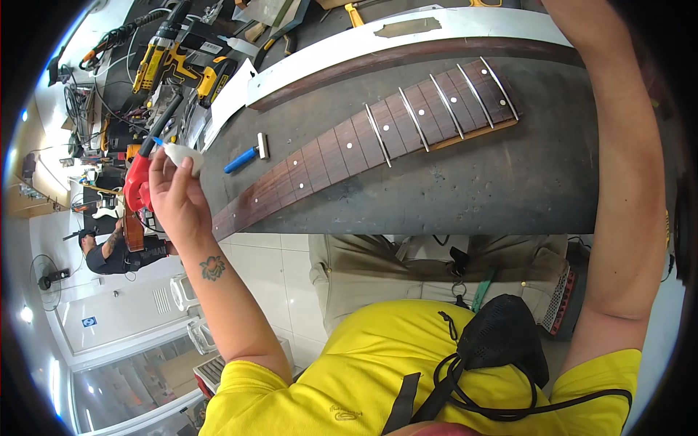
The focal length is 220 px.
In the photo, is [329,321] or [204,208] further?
[329,321]

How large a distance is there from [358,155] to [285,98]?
16.3 cm

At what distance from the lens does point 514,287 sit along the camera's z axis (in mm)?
319

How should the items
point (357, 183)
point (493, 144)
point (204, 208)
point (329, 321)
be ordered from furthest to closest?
point (329, 321) > point (204, 208) > point (357, 183) > point (493, 144)

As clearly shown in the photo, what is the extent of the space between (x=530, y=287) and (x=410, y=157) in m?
0.341

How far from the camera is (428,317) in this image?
31.0 cm

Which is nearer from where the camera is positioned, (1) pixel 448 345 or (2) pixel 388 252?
(1) pixel 448 345

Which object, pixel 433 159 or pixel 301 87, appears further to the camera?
pixel 301 87

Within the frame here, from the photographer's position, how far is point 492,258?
1.160ft

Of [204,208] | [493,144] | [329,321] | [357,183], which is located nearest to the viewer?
[493,144]

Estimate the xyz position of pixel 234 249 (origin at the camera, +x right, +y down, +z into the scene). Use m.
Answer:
(-0.863, 0.151, 1.524)

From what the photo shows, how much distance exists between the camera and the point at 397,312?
342mm

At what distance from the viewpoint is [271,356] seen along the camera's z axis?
1.071 feet

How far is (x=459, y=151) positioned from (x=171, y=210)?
33.9 cm

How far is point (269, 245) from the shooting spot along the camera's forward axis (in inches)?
54.11

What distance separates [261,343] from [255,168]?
0.942 feet

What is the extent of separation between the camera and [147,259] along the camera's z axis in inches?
50.30

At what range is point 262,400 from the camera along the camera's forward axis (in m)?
0.184

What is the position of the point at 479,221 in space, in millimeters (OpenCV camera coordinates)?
(122, -7, 185)

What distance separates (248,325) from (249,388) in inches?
4.65

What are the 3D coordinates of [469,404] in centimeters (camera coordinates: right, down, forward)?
(10.9, 16.0, 13.5)

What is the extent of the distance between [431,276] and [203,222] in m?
0.435

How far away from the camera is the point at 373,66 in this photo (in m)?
0.206
